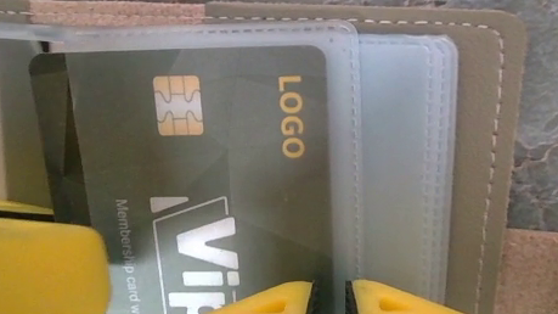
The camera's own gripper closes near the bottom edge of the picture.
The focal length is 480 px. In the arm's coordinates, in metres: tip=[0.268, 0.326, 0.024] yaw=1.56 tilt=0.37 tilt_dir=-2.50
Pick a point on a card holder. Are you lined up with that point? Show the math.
Card holder: at (500, 139)
Where the gripper would land: (333, 301)
Gap right in the image ≈ 0.030 m
Gap up in the image ≈ 0.033 m
Image right, in the arm's axes = (cos(yaw), sin(yaw)) = (cos(1.56), sin(1.56)) = (0.011, 1.000)
Image up, in the arm's axes = (-sin(yaw), cos(yaw)) = (-1.000, 0.011)
Move = gap right × image right + gap up × image up = 0.030 × (0.011, 1.000) + 0.033 × (-1.000, 0.011) = (-0.033, 0.030) m
New position = tip + move = (0.268, 0.326) + (-0.033, 0.030) = (0.235, 0.356) m
Distance to move = √((-0.033)² + 0.030²) = 0.045 m
Lined up (within 0.02 m)? 0.045 ≥ 0.02, so no
